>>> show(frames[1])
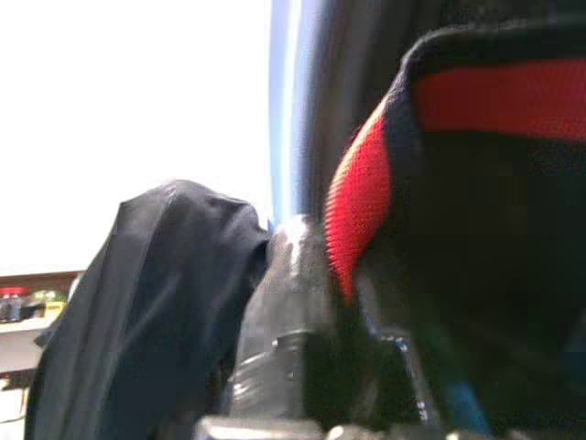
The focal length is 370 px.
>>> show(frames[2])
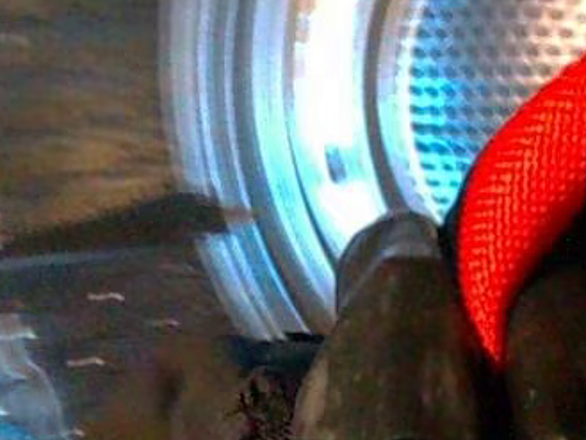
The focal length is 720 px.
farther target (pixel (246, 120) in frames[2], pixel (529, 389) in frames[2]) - pixel (246, 120) in frames[2]
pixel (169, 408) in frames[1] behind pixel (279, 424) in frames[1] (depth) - 228mm
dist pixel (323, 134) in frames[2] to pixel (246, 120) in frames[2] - 57mm
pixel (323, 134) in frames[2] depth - 531mm
